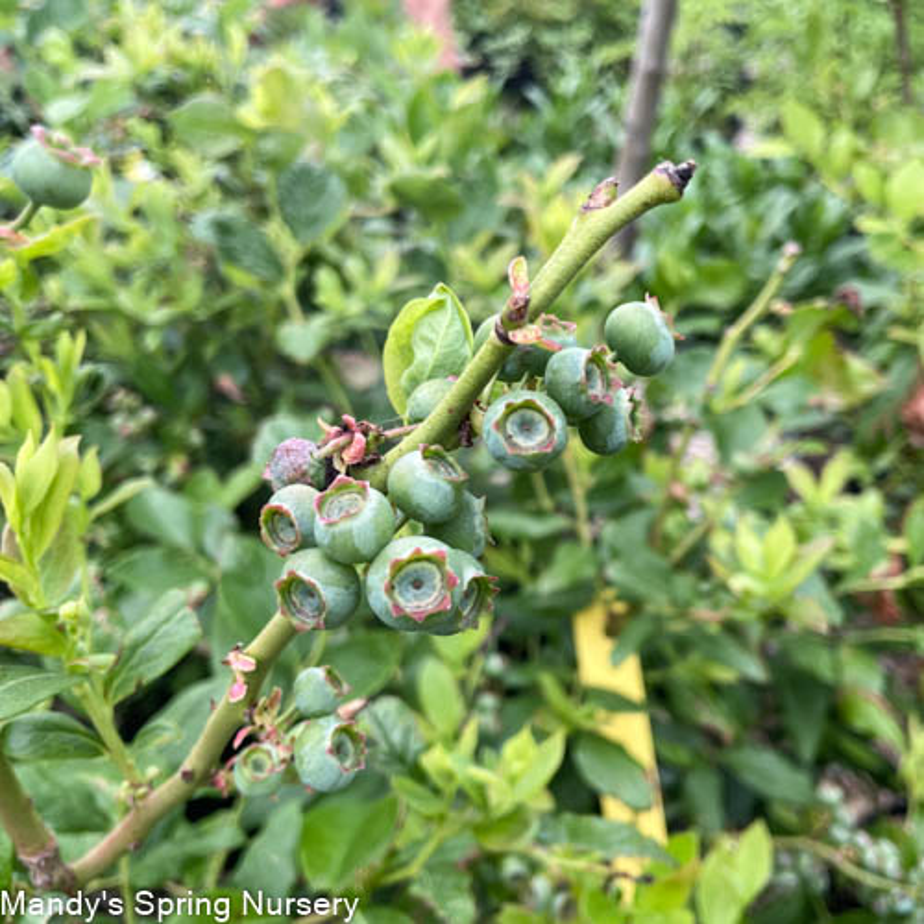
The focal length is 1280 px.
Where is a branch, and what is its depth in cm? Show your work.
Position in the image: (542, 298)
Edge pixels: (376, 483), (686, 161)
Size in pixels = sqrt((686 - 376)**2 + (483 - 161)**2) = 447 px
True size ~ 5.4 cm
Distance from the camera = focal length * true size / size in pixels = 1280 * 5.4 / 447 = 15.5 cm
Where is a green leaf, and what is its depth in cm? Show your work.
Position in the image: (599, 836)
Edge pixels: (540, 825), (669, 858)
Size in pixels = sqrt((669 - 540)**2 + (858 - 825)**2) = 133 px
True size ~ 2.7 cm
Distance from the camera = focal length * true size / size in pixels = 1280 * 2.7 / 133 = 26.0 cm
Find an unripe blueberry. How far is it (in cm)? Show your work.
Position in the image: (414, 586)
Edge pixels: (389, 544), (440, 631)
Size in pixels = sqrt((440 - 389)**2 + (631 - 544)**2) = 101 px
True size ~ 1.2 cm
Distance from the camera = focal length * true size / size in pixels = 1280 * 1.2 / 101 = 15.2 cm
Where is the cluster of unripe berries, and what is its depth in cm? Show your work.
Position in the image: (372, 542)
Edge pixels: (261, 514), (492, 579)
Size in pixels = sqrt((492 - 261)**2 + (579 - 514)**2) = 240 px
True size ~ 3.0 cm
Distance from the camera = focal length * true size / size in pixels = 1280 * 3.0 / 240 = 16.0 cm
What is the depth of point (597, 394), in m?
0.161
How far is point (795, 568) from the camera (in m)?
0.316
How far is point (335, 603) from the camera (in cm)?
16.2
